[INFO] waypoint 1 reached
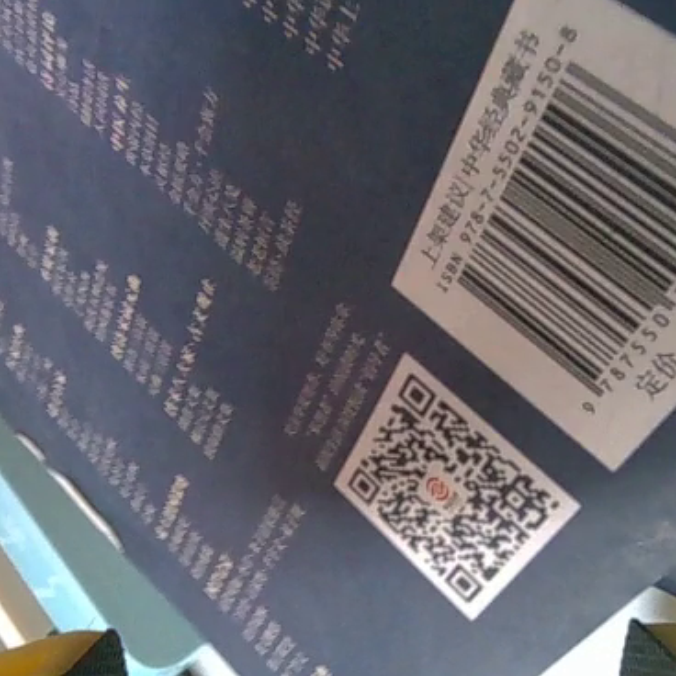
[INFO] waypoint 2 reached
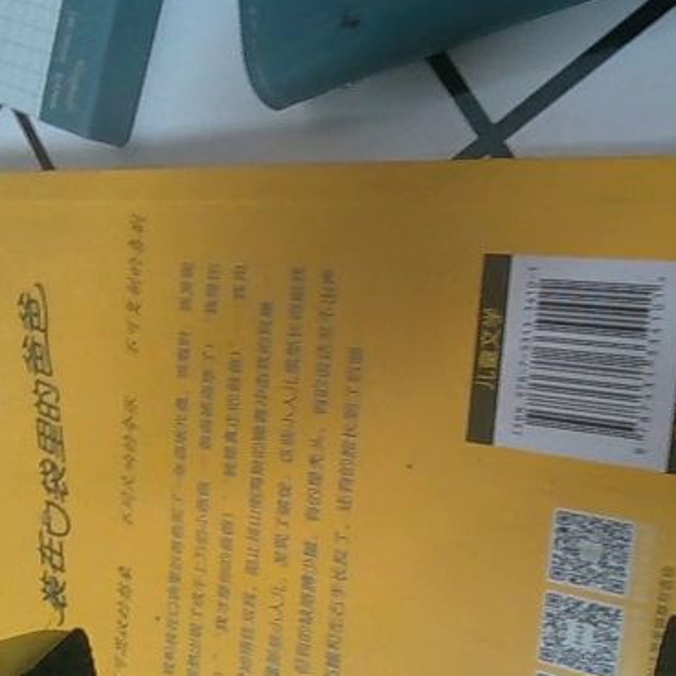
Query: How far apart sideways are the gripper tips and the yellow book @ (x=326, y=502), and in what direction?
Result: Left: 1 centimeter.
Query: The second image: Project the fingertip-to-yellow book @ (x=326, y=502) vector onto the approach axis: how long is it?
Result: 6 centimeters.
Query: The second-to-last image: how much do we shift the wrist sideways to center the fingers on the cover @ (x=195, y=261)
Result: Left: 3 centimeters.
